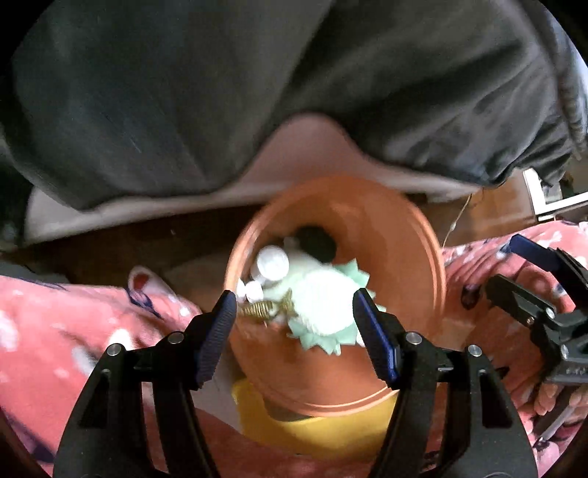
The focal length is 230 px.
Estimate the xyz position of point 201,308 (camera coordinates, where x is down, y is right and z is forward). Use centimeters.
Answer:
(13.8, -18.8, 40.8)

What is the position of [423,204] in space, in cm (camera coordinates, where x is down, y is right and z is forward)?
(-9.4, 35.3, 55.3)

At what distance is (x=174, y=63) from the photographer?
0.04 meters

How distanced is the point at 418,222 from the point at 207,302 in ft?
1.29

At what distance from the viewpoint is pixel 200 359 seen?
0.07 m

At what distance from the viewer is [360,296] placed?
0.10 metres

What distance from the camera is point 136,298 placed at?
212 millimetres

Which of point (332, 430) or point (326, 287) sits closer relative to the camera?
point (332, 430)

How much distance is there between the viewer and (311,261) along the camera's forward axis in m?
0.34

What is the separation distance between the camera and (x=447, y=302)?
10.95 inches

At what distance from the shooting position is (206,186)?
11.4cm

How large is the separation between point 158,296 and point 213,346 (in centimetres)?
23.1

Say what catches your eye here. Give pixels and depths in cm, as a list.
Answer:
- black fabric roll (315, 241): 36.7 cm
- orange bin (397, 239): 26.3 cm

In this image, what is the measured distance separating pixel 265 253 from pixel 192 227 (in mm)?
231

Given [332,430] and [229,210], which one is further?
[229,210]

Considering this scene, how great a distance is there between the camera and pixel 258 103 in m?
0.08

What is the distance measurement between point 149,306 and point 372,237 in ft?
1.01

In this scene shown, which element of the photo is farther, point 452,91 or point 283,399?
point 283,399
